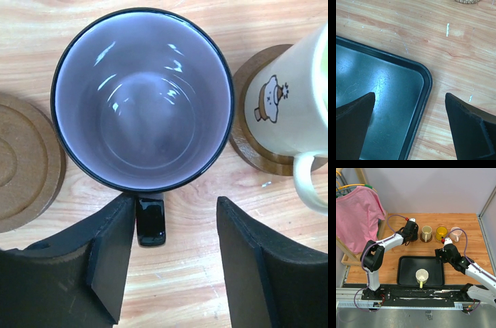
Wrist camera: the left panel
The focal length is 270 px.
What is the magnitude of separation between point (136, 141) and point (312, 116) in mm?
110

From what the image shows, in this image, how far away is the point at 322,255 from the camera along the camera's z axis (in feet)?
0.237

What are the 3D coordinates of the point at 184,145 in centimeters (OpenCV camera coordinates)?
(1.5, -1.3, 18.5)

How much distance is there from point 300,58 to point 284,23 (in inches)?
4.61

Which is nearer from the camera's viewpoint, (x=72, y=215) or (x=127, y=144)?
(x=127, y=144)

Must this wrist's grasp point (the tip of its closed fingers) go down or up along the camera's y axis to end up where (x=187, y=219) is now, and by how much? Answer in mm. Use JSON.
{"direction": "down", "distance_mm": 27}

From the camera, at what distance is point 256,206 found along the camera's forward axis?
22.8 centimetres

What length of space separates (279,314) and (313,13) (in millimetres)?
257

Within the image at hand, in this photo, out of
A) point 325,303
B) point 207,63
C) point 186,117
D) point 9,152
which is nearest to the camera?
point 325,303

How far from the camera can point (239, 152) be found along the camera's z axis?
219 mm

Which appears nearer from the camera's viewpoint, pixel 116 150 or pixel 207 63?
pixel 207 63

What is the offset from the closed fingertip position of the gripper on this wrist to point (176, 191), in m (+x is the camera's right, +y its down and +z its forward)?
(0.004, 0.003, 0.076)

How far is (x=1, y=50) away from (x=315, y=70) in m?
0.226

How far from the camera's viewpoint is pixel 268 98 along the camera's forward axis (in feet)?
0.560

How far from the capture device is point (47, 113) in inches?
8.63

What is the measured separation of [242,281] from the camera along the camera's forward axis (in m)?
0.086

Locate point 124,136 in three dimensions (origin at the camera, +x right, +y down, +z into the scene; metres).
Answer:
(-0.027, -0.019, 0.186)

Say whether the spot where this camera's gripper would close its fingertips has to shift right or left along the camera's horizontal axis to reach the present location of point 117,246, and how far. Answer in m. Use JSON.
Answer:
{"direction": "left", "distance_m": 0.025}

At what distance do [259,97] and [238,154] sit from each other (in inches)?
2.17

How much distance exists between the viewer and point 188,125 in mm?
183

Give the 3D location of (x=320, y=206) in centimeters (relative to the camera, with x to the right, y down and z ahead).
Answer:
(10.6, 2.9, 17.4)

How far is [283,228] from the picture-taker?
0.230m

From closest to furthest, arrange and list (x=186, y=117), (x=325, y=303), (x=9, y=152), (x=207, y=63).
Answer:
(x=325, y=303), (x=207, y=63), (x=186, y=117), (x=9, y=152)

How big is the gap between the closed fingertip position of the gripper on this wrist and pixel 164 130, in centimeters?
5.8

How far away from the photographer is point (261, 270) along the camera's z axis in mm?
67

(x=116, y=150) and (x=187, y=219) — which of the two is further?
(x=187, y=219)

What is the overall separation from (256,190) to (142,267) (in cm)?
11.8
